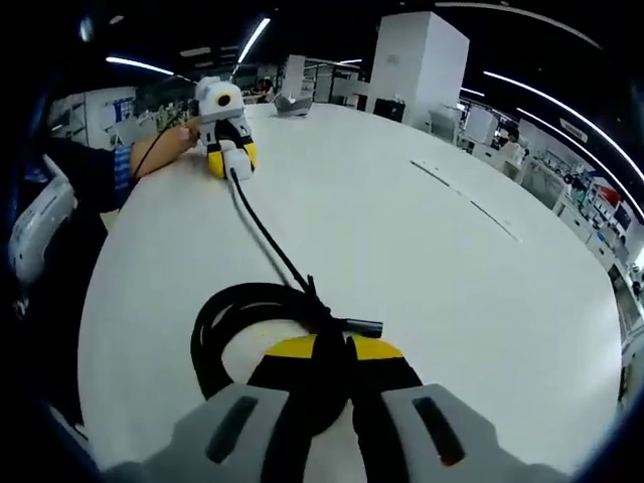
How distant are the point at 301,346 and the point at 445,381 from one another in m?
0.099

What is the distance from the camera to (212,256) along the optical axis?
0.538 feet

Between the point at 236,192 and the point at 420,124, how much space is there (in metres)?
3.056

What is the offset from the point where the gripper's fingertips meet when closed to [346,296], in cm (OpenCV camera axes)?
(-0.2, -1.7, 2.5)

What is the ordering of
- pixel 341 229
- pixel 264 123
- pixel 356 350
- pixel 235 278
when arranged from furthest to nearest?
pixel 264 123, pixel 341 229, pixel 235 278, pixel 356 350

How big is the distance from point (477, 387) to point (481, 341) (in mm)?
41

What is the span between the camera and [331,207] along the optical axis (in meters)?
0.243

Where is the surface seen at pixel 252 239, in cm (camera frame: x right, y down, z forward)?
(-7.5, -0.4, 18.6)

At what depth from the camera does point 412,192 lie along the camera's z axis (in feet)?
1.013

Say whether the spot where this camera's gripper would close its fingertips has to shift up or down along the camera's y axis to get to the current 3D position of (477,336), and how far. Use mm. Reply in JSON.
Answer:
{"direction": "down", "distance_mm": 19}

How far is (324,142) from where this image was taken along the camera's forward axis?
0.476 metres

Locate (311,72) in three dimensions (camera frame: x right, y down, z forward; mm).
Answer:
(-703, -5496, 5125)

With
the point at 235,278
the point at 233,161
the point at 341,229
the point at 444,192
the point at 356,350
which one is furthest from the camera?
the point at 444,192

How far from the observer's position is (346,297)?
0.499ft

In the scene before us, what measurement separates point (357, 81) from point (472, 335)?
4127mm

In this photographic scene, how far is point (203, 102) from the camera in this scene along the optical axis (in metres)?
0.241

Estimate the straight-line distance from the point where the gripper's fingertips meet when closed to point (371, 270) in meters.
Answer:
0.063

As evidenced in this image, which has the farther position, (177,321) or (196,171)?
(196,171)

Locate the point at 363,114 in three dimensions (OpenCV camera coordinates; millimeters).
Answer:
(199, -856, 1196)

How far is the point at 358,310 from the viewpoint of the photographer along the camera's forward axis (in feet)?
0.474

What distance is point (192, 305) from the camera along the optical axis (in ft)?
0.411

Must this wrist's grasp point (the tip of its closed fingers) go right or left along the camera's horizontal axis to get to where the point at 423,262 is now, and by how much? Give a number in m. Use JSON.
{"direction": "right", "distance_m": 0.075}

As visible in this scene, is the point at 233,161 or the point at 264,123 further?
the point at 264,123

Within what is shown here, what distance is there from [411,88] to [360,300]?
311.3 centimetres

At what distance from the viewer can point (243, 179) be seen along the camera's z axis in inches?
10.94

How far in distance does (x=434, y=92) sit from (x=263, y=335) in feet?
11.049

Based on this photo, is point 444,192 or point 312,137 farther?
point 312,137
